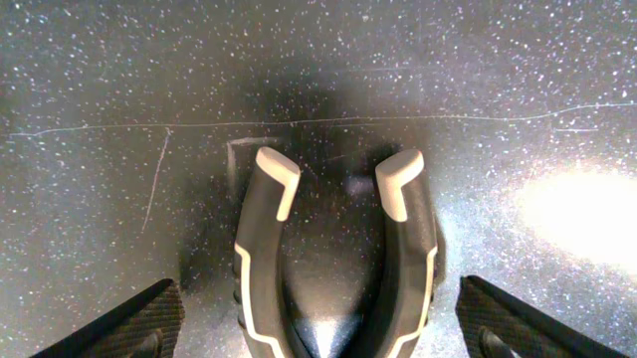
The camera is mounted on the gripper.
Input: How far from the camera would you say the spot at (38, 48) is in centimetres? Digits only.
Output: 8.3
Input: Measure the black speckled worktop near (91, 80) to the spot at (169, 69), straight line. Use centimetres. Digits only.
Output: 2.1
Input: Need depth of the spot at (225, 45) from the camera. Use centimetres. Digits only.
Output: 8.6
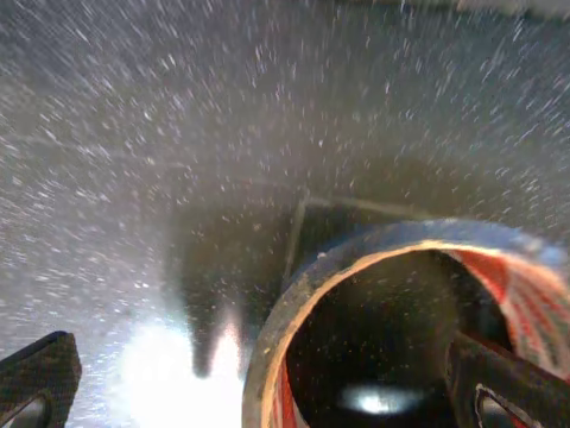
Input: How far from the camera would you say the spot at (406, 20) is in centimetres? Digits only.
Output: 13.9
Input: Measure the spot at (111, 27) to the spot at (162, 351), straight line. Use centimetres. Digits only.
Output: 12.6
Input: Need depth of the round tape roll near (382, 243) from the camera. Use centimetres. Digits only.
Output: 8.3
